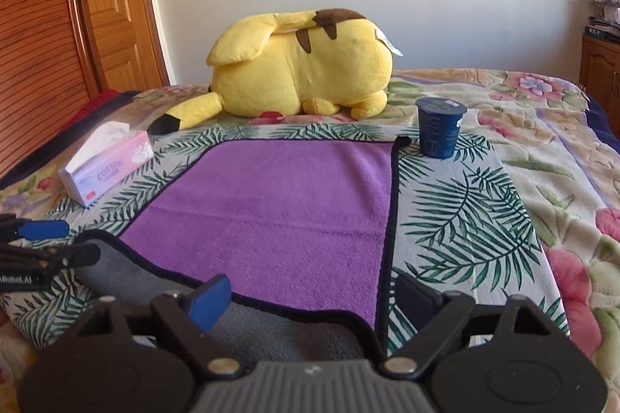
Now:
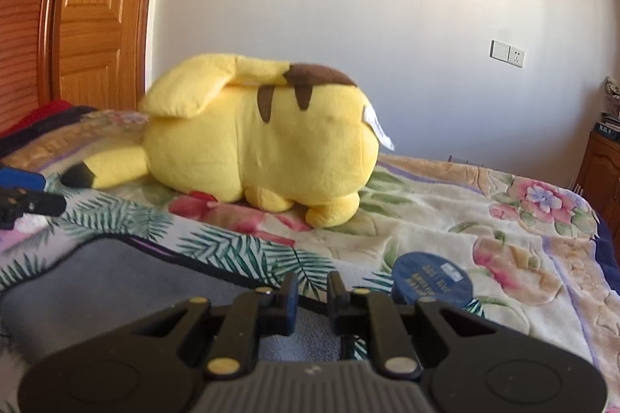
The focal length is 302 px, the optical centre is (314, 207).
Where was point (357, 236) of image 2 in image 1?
[390, 118]
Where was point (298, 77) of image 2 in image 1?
[324, 18]
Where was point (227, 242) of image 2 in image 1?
[304, 128]
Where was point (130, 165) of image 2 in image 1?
[208, 106]
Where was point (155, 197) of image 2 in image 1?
[234, 123]
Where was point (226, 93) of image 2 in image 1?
[272, 40]
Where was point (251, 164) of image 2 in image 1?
[304, 83]
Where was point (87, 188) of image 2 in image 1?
[174, 131]
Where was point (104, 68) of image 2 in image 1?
[126, 63]
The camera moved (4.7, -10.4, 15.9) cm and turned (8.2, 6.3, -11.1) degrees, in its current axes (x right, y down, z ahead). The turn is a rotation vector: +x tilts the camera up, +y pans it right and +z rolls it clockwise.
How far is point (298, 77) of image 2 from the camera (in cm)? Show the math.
In image 1: (324, 18)
Lens distortion: too large to triangulate
Depth by eye ~ 39.7 cm
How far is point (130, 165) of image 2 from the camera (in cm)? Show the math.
In image 1: (208, 106)
Lens distortion: too large to triangulate
Depth by eye ~ 41.1 cm
